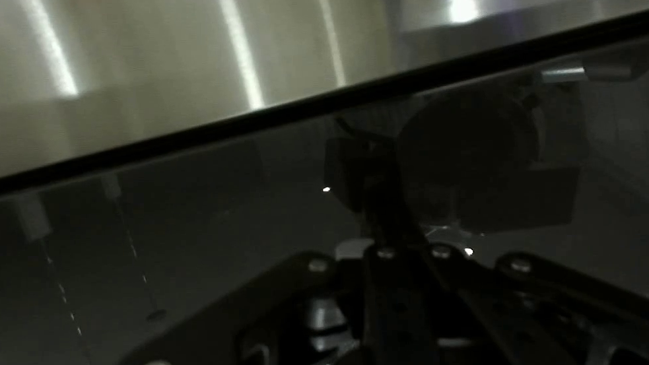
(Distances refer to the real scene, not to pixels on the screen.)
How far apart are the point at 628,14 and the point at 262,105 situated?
12.2 cm

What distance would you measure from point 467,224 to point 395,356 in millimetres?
116

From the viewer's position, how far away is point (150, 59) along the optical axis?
18.7 centimetres

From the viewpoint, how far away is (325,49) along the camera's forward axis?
0.171 meters

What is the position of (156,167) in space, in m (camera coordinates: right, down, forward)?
(-0.074, -0.006, 0.208)

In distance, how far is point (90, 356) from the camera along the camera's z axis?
0.787 ft

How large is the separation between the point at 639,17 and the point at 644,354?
106mm

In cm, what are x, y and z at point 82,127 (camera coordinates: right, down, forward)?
(-10.5, -2.4, 20.4)

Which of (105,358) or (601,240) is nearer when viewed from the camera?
(601,240)

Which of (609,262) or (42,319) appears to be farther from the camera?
(42,319)

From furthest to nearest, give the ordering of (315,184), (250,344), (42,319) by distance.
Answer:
(42,319) > (315,184) > (250,344)

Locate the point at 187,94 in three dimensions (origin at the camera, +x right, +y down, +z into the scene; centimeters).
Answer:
(-5.4, -3.5, 18.9)

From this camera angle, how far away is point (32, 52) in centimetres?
19.9

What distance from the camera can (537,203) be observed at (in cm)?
18.3

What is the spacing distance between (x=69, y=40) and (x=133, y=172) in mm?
60

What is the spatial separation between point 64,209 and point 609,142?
0.748 feet

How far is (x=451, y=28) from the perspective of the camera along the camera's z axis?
0.531 feet

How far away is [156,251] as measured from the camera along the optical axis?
219mm

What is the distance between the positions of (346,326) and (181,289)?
120mm

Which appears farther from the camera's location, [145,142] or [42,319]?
[42,319]

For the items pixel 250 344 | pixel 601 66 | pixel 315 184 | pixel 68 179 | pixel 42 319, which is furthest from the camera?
pixel 42 319

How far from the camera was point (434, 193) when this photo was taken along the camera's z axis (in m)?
0.189

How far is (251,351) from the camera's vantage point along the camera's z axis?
9.7cm
